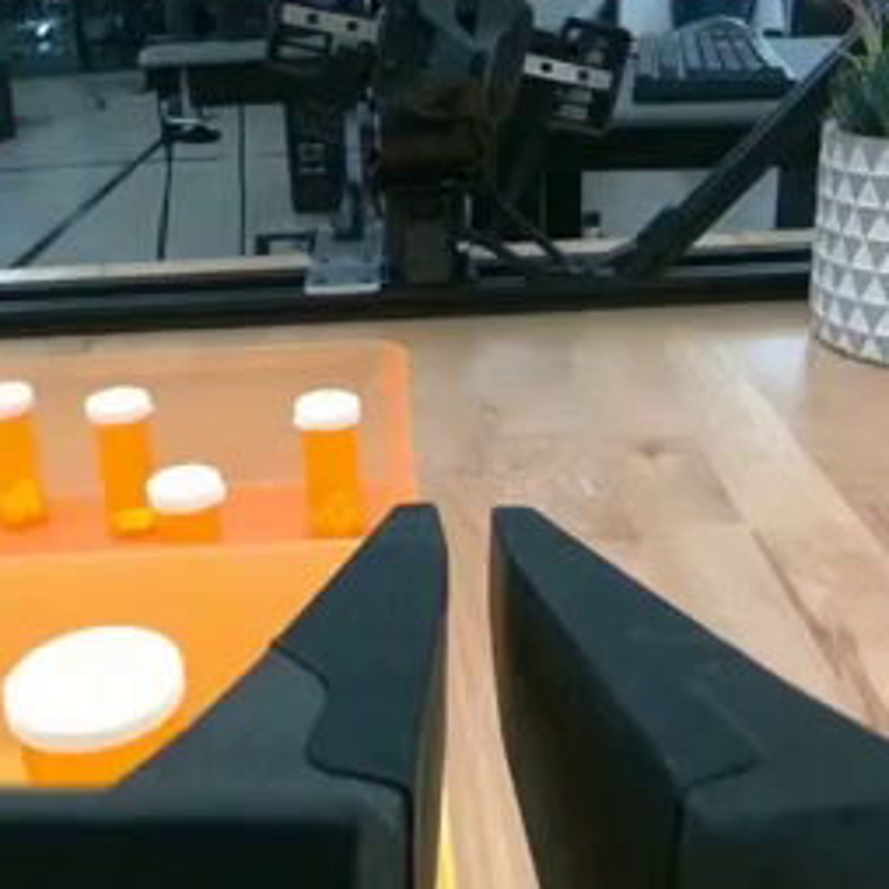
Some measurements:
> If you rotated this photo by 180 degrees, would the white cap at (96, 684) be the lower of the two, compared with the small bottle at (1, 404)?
no
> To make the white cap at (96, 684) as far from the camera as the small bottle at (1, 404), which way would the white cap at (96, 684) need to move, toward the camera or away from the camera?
away from the camera
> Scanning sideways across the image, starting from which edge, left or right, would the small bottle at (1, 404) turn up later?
right
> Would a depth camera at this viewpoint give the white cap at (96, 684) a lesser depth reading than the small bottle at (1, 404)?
yes
